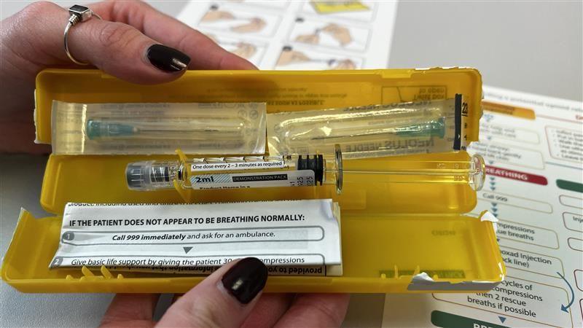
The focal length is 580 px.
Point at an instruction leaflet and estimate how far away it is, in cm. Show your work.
Pixel: (201, 236)
Endpoints: (61, 236), (339, 234)
Size in pixels = √((339 − 61)² + (236 − 234)²) = 278 px
Real size ≈ 9.2 cm
Depth = focal length × real size ÷ size in pixels = 580 × 9.2 ÷ 278 = 19.2 cm
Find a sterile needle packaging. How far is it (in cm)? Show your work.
Pixel: (158, 128)
Endpoints: (52, 128), (264, 128)
Size in pixels = 264 − 52 = 212 px
Real size ≈ 7.7 cm
Depth = focal length × real size ÷ size in pixels = 580 × 7.7 ÷ 212 = 21.1 cm
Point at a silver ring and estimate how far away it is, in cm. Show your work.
Pixel: (73, 21)
Endpoints: (69, 58), (81, 6)
Size in pixels = √((81 − 69)² + (58 − 6)²) = 53 px
Real size ≈ 2.0 cm
Depth = focal length × real size ÷ size in pixels = 580 × 2.0 ÷ 53 = 21.9 cm
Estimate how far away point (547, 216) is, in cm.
23.2
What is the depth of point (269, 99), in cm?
20.8
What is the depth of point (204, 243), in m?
0.189
